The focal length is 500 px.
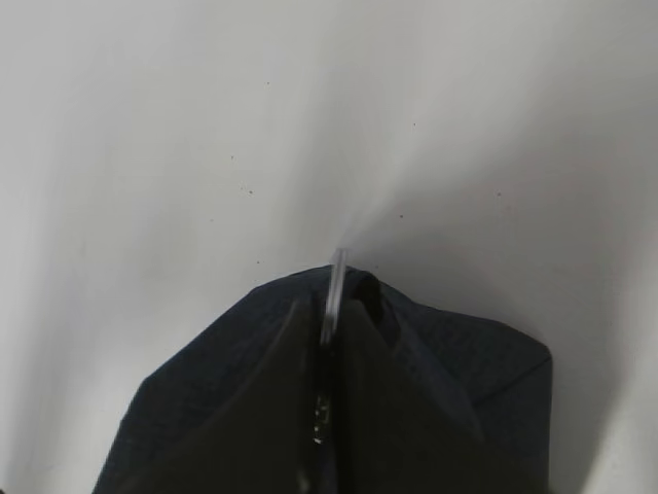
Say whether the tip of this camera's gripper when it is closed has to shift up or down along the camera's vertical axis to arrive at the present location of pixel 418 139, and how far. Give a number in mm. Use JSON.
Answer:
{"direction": "up", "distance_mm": 75}

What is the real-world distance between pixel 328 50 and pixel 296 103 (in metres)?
0.038

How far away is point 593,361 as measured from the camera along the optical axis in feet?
0.774

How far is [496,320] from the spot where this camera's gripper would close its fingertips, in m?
0.164

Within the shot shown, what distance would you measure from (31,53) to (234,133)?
0.284 metres

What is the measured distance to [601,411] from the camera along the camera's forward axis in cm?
23.5

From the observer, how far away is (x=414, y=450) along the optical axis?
0.064 m

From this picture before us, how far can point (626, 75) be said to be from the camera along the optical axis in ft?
0.746

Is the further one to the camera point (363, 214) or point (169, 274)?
point (169, 274)

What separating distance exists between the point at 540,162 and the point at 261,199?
178mm

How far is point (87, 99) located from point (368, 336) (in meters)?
0.434

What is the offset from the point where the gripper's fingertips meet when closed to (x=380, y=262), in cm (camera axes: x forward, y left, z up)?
(17.3, -3.0, 0.5)

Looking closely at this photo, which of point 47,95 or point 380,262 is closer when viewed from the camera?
point 380,262

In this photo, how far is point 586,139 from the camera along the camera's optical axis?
0.236 meters

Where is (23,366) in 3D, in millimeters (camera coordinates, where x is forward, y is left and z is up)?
(519, 314, -141)

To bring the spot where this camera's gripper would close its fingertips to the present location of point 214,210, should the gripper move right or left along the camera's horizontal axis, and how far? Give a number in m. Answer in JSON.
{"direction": "left", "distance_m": 0.084}

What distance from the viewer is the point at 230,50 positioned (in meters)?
0.354

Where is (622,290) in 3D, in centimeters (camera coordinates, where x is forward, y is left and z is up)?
(23.0, -13.1, -2.8)

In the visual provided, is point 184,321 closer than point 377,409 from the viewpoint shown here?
No

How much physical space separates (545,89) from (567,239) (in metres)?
0.073

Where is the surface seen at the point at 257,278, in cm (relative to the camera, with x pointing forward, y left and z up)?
(34.6, 5.1, -3.4)

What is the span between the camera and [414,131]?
0.282 meters

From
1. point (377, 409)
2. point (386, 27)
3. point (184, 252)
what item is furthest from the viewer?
point (184, 252)

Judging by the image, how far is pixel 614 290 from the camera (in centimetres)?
23.1

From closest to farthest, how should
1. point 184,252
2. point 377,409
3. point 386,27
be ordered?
1. point 377,409
2. point 386,27
3. point 184,252

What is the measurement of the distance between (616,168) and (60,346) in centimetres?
47.9

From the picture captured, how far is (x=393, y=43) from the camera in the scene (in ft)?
0.945
